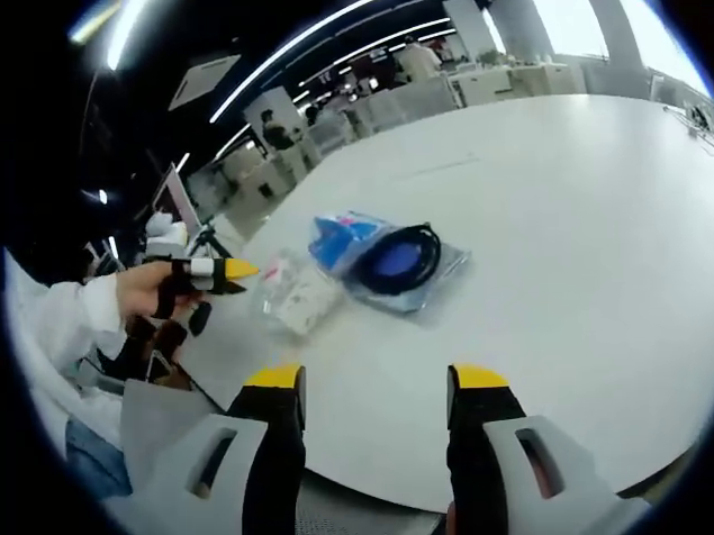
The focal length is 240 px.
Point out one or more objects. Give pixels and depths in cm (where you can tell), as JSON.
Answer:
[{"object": "bottle", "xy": [296, 293], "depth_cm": 29.4}, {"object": "white sleeve", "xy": [65, 317]}, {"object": "blue packet", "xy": [341, 239], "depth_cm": 34.3}, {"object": "black cable", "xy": [400, 257]}]

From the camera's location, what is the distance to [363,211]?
48.8cm

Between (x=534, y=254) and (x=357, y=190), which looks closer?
(x=534, y=254)

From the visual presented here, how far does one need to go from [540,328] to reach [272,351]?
1.126ft

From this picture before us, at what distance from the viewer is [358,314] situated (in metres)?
0.300

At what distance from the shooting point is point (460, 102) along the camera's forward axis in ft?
7.322

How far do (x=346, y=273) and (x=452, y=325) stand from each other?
0.165m

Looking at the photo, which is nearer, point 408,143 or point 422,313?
point 422,313

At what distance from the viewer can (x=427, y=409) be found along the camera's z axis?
17.7cm

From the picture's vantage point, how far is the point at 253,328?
393 millimetres

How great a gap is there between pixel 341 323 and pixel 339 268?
74mm

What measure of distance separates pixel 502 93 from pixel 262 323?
4.480m

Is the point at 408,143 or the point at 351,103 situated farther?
the point at 351,103

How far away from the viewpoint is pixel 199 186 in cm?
412.5

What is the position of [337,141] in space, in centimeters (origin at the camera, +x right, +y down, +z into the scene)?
(-27.8, -170.8, 289.5)

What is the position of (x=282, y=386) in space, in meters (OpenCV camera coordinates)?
(-0.030, 0.047, 0.084)

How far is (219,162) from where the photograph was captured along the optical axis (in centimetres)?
423.7

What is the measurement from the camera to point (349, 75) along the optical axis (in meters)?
2.647
